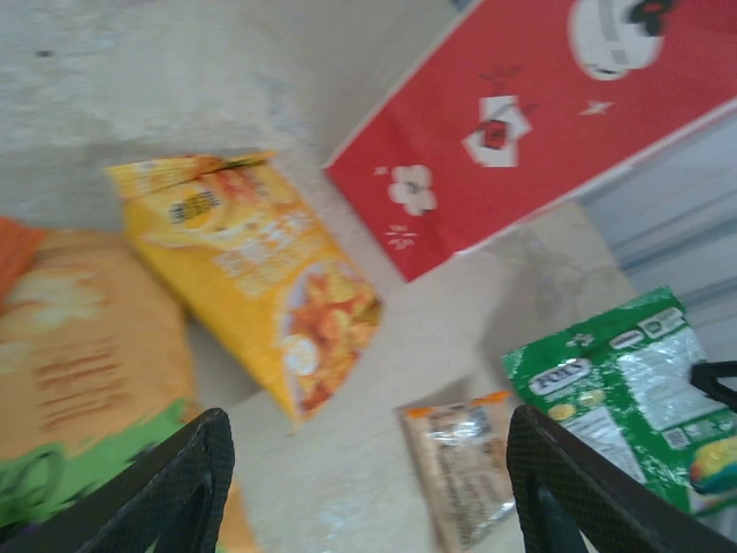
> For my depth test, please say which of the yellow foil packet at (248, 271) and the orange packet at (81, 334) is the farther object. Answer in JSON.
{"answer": "yellow foil packet"}
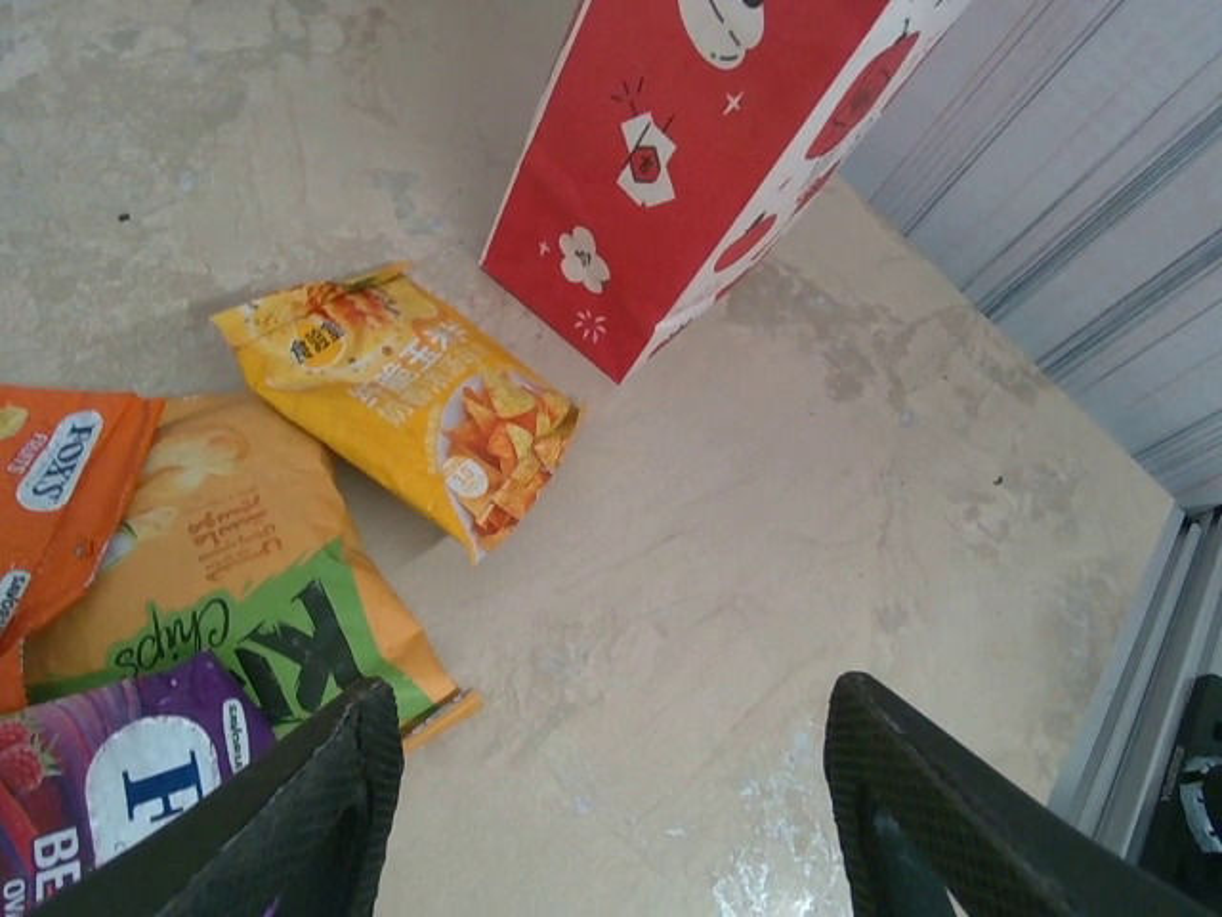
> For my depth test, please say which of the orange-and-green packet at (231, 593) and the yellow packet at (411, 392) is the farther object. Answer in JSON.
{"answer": "yellow packet"}
